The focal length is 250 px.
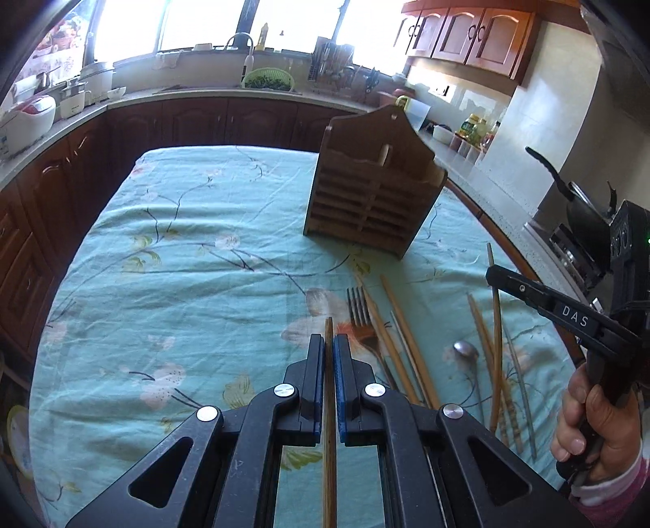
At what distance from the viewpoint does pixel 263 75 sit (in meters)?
1.140

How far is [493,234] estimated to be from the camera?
52.9 cm

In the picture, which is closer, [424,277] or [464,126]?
[424,277]

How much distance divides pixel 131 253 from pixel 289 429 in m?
0.307

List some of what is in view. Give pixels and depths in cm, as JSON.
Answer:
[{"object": "spoon", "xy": [466, 351], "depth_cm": 27.5}, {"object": "fork", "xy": [358, 309], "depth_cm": 28.6}]

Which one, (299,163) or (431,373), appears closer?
(431,373)

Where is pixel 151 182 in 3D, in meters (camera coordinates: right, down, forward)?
(-0.320, -0.173, 0.351)

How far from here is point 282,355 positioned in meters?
0.225

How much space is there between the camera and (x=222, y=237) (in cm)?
30.5

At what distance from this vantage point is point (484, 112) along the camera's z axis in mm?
1022

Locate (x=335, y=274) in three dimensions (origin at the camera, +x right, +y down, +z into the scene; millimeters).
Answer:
(9, -5, 314)

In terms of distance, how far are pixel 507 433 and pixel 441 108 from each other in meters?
1.913

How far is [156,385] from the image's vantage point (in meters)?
0.167

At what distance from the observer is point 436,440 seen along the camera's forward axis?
6.2 centimetres

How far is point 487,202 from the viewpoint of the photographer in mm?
537

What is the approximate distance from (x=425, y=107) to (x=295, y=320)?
1.456m

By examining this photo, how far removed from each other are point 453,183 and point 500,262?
0.327 m

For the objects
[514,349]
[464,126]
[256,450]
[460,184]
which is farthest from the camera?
[464,126]
